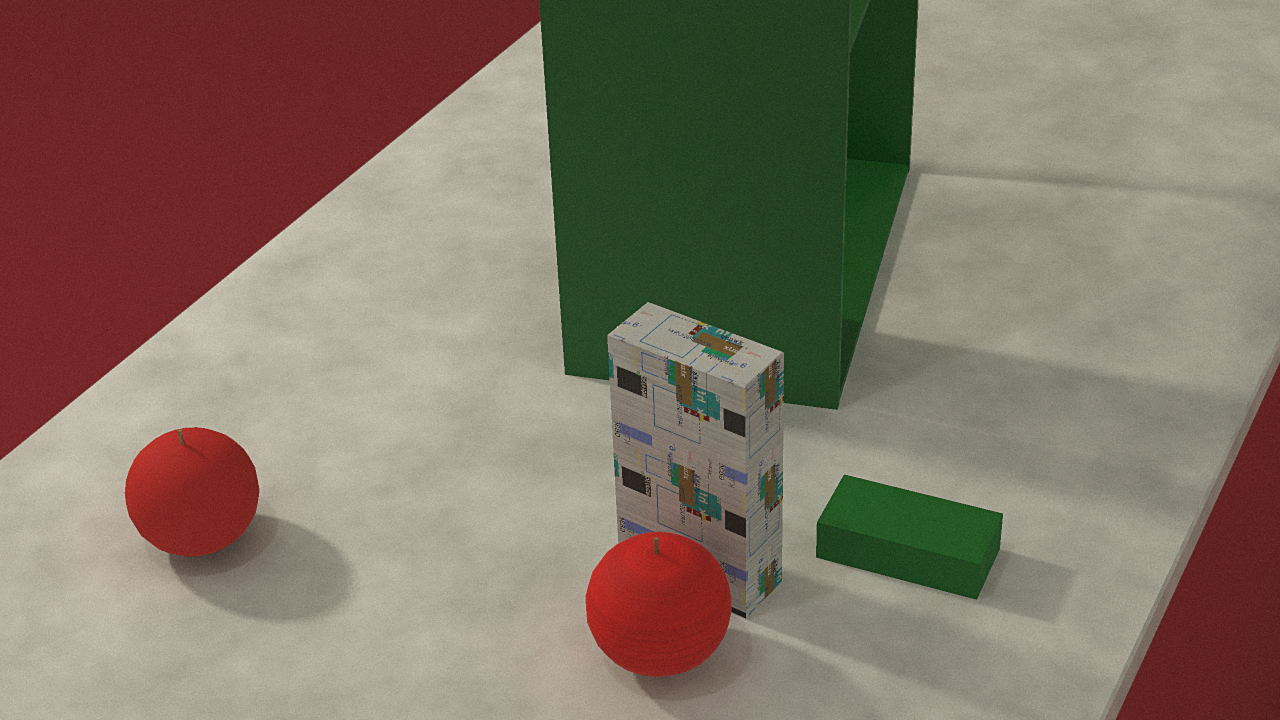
Estimate the camera's range to the box at (700, 443). (in inches) 42.3 in
Depth of the block at (909, 536) from the viewer? (in inches) 44.8 in
Please compare the spot at pixel (959, 559) and the spot at pixel (64, 195) and say which is nearer to the camera. the spot at pixel (959, 559)
Tell me if the spot at pixel (440, 143) is farther away than the spot at pixel (1026, 652). Reply YES or NO. YES
How much distance separates the camera from the spot at pixel (597, 111)? (in inches) 47.2 in
Given 20 in, is the spot at pixel (581, 21) nearer the camera than that? Reply YES or NO. NO
How far off is the spot at pixel (206, 483) from whoever took this picture? (in inches) 45.1 in
